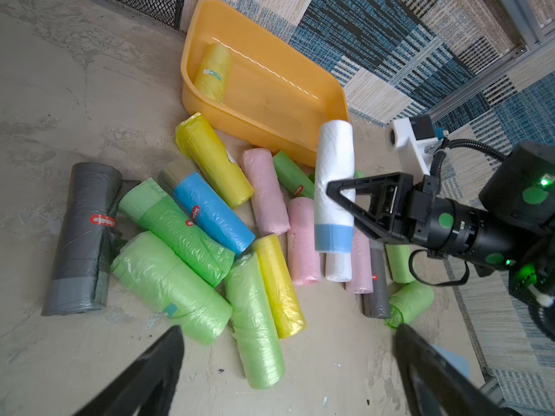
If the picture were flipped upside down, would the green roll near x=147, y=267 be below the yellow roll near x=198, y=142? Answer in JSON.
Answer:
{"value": "no"}
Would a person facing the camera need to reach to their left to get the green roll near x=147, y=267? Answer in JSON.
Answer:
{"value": "no"}
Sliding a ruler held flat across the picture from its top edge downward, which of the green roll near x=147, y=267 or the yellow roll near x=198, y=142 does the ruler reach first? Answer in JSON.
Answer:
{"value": "the yellow roll"}
